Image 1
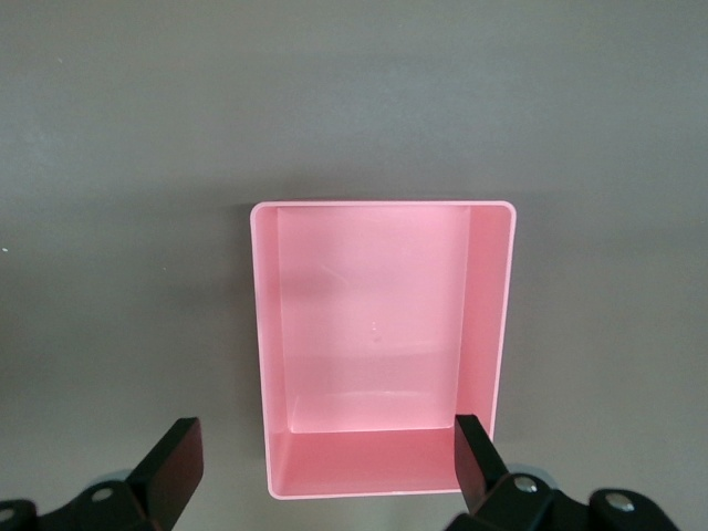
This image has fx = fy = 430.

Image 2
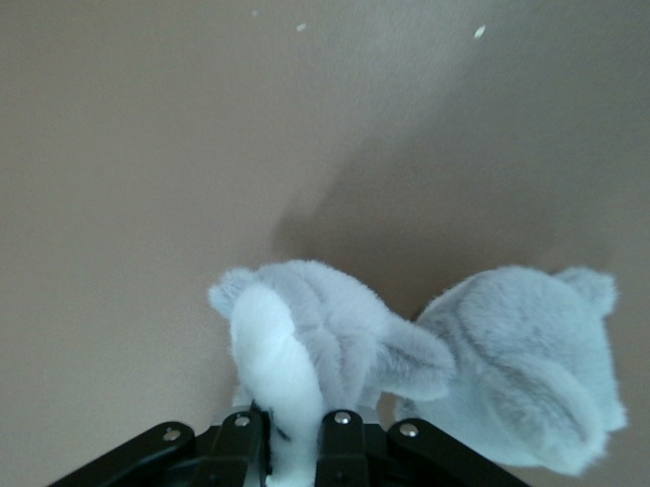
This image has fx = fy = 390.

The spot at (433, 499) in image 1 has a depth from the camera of 590 mm.
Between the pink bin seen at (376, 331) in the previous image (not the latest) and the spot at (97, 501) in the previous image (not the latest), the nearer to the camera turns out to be the spot at (97, 501) in the previous image (not the latest).
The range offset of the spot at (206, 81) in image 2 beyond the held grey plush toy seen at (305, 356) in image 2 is 73 mm.
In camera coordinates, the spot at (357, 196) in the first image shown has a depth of 474 mm.
